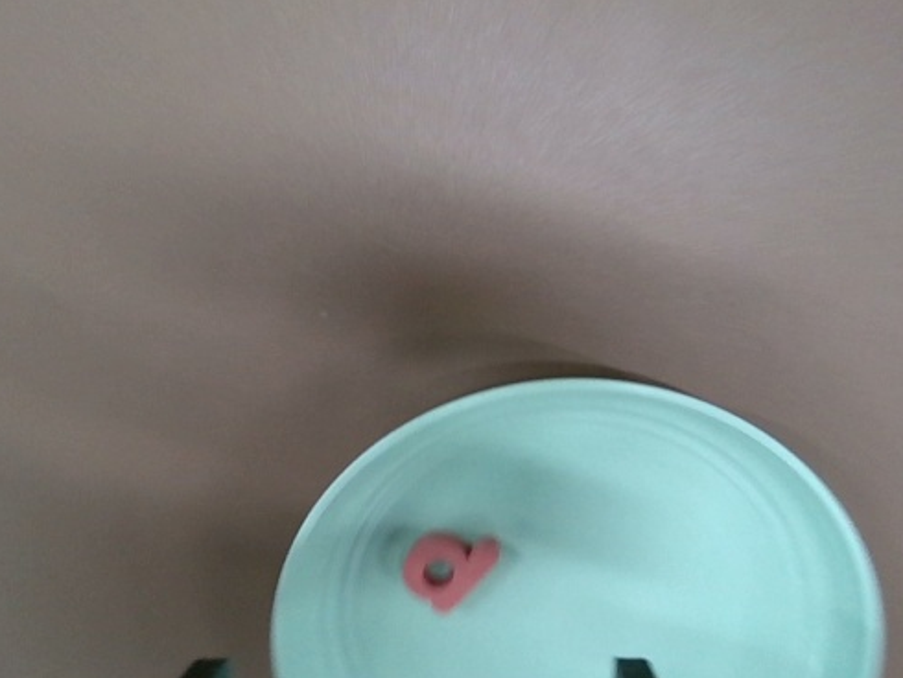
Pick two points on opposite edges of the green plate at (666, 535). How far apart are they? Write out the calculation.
Actual size ≈ 19.1 cm
Edges: (273, 611), (881, 611)
Apparent size = 881 - 273 = 608 px
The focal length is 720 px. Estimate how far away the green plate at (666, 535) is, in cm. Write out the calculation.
Depth = focal length · actual size / apparent size = 720 · 19.1 / 608 = 22.6 cm
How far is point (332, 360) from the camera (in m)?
0.23
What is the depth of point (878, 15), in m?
0.19
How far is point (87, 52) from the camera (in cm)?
20.6
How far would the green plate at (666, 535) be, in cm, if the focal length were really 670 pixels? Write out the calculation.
Depth = focal length · actual size / apparent size = 670 · 19.1 / 608 = 21.0 cm
